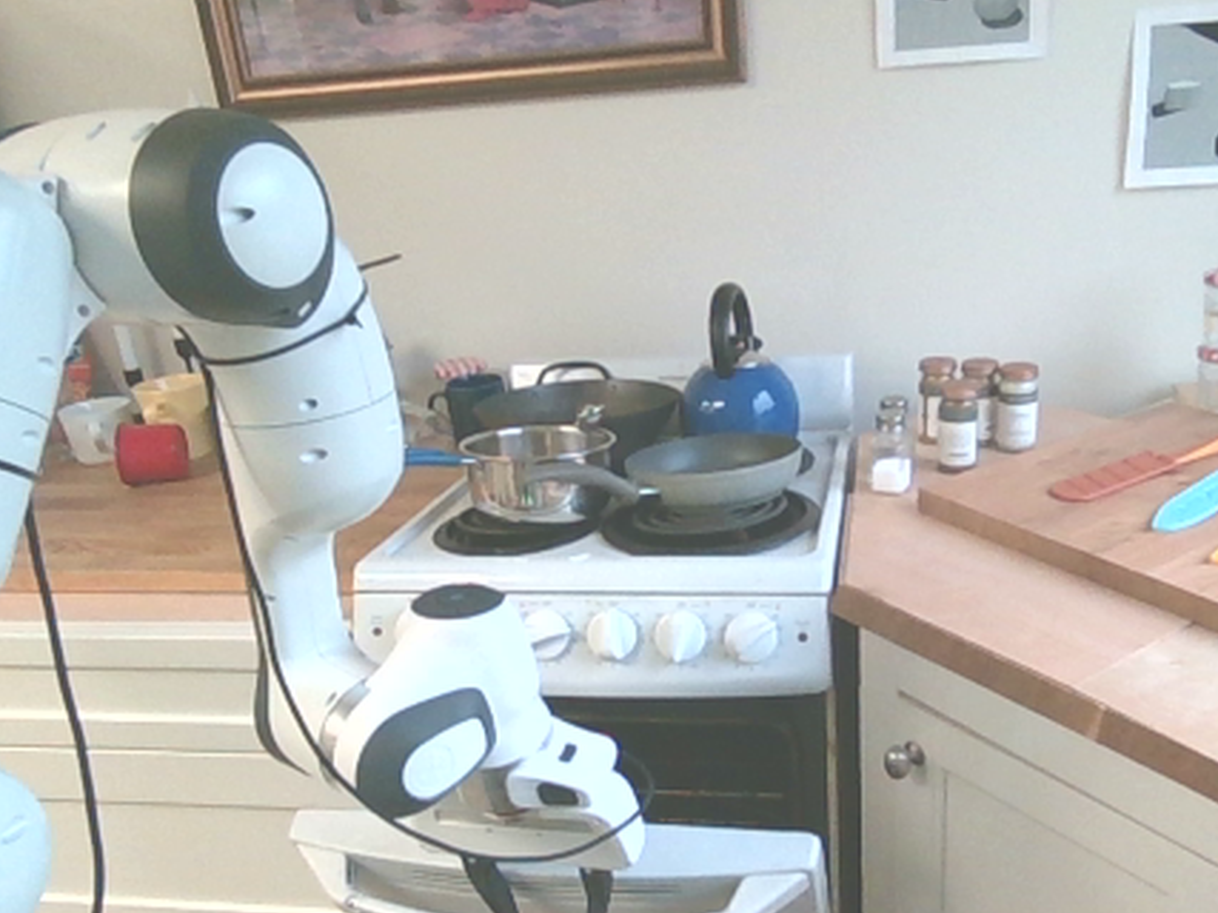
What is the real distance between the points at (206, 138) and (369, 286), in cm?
16.7
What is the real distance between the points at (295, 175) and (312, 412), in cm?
15.1
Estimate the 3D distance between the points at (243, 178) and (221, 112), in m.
0.035
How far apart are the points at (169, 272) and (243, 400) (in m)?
0.139
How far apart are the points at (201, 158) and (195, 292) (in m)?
0.061
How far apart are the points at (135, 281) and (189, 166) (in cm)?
6.6
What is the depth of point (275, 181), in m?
0.528
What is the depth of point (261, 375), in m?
0.638
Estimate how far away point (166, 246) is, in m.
0.510
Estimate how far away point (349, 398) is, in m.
0.656
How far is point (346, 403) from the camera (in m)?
0.656
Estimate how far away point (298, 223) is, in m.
0.541
